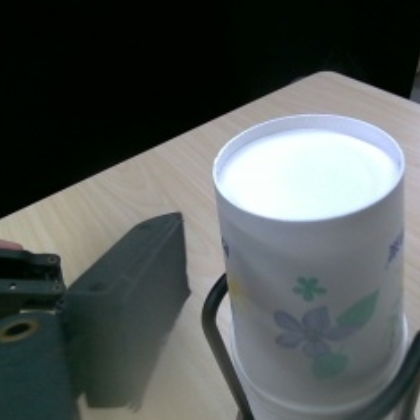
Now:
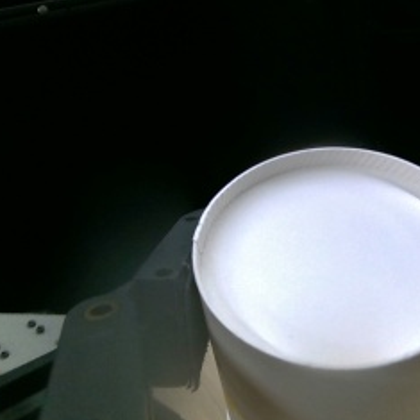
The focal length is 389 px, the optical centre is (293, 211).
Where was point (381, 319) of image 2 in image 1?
moved
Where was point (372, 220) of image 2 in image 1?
moved
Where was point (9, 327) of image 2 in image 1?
moved
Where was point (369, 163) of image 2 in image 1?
moved
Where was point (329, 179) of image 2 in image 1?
moved
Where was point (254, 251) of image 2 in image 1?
moved
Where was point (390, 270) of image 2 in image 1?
moved
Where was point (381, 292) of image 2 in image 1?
moved
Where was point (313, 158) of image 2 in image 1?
moved
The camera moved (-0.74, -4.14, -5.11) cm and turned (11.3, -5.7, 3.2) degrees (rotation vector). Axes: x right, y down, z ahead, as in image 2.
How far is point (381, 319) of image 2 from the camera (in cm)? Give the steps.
Match in image 1: it moved, so can't triangulate
Estimated depth ≈ 6.9 cm
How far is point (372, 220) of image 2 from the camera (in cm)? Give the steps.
Match in image 1: it moved, so can't triangulate
Estimated depth ≈ 8.5 cm
